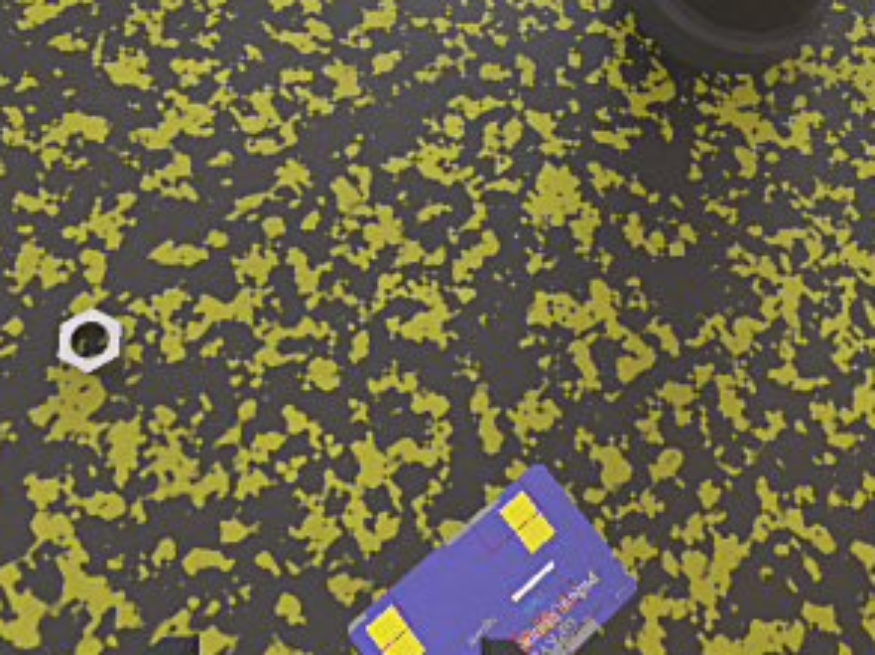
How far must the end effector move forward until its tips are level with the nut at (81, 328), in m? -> About 0.163 m along the axis.
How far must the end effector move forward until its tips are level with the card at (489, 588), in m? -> About 0.156 m along the axis.
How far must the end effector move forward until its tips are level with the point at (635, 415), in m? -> About 0.180 m along the axis.
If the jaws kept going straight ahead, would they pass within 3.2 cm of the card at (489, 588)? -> no
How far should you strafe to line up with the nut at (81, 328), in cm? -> My estimate is 10.3 cm to the left.
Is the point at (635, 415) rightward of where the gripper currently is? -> yes
